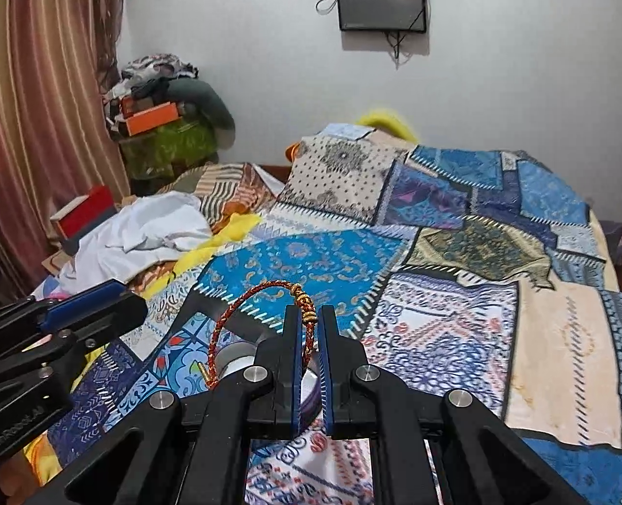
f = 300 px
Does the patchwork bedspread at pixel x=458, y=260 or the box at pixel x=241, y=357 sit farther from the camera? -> patchwork bedspread
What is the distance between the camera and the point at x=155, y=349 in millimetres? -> 332
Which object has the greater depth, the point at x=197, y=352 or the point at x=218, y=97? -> point at x=218, y=97
